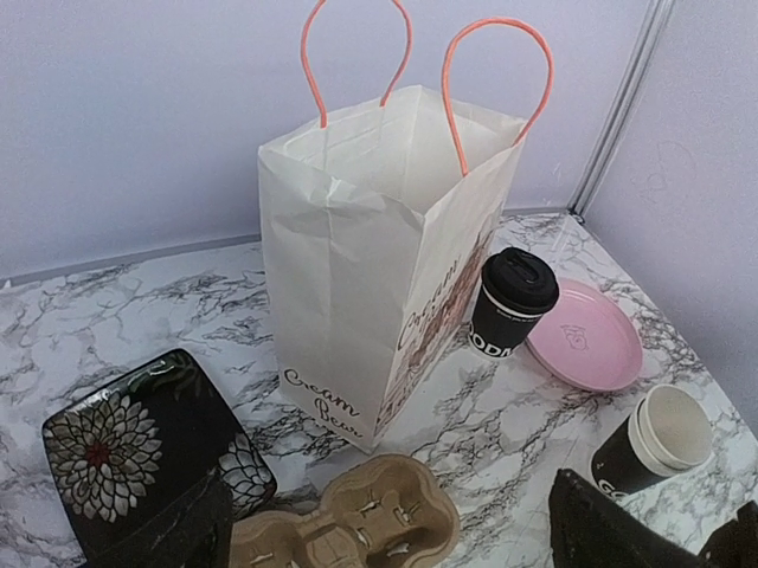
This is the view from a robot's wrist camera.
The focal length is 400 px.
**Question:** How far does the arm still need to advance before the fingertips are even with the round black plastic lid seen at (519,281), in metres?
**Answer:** Approximately 0.301 m.

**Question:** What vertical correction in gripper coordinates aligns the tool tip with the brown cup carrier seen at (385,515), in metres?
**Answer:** For the arm to point straight at the brown cup carrier seen at (385,515), its up/down shift in the gripper's frame is 0.232 m down.

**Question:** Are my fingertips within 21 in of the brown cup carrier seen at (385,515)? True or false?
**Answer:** True

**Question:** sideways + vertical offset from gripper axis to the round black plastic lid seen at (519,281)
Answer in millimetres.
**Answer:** Move 134 mm to the right and 67 mm down.

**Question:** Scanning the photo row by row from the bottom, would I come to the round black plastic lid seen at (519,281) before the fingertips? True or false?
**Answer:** False.

